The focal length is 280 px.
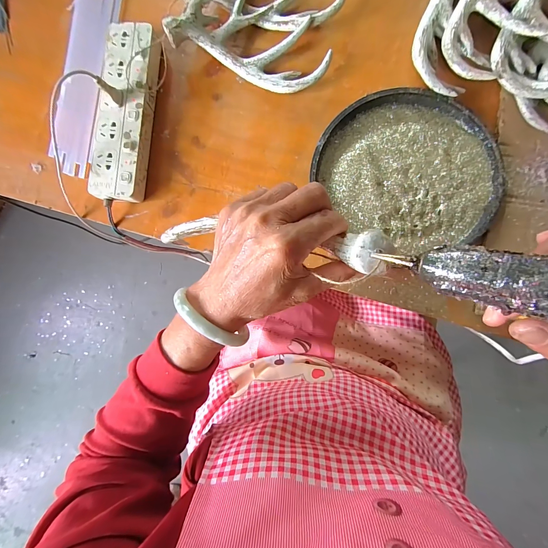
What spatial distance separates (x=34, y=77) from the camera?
44.5 centimetres

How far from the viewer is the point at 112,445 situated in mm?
239

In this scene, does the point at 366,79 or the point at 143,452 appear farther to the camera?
the point at 366,79

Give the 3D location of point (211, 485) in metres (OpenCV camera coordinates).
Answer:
(-0.046, 0.155, 0.205)

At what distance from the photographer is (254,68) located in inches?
15.63

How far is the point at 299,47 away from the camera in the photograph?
0.41m

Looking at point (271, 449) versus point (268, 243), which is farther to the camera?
point (271, 449)

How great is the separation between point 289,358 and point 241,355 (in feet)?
0.26

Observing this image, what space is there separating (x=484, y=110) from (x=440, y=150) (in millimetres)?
91

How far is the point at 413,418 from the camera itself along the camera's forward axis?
0.37m

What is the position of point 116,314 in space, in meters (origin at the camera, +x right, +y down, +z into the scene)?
(-0.598, 0.153, 1.061)

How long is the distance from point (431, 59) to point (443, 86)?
0.04m

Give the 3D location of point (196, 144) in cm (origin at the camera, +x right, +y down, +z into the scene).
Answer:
(-11.4, -19.2, 41.3)

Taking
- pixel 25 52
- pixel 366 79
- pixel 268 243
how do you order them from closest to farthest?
pixel 268 243 → pixel 366 79 → pixel 25 52

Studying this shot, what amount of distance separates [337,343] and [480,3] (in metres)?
0.48

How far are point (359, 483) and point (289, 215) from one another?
0.666ft

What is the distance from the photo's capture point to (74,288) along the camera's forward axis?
107.2cm

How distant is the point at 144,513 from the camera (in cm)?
20.0

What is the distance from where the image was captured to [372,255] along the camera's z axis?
183mm

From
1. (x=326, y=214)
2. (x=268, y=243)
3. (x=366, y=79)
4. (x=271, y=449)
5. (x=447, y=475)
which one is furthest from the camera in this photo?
(x=366, y=79)

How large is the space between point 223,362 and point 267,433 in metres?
0.22

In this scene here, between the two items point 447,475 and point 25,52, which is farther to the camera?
point 25,52

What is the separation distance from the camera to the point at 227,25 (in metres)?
0.39
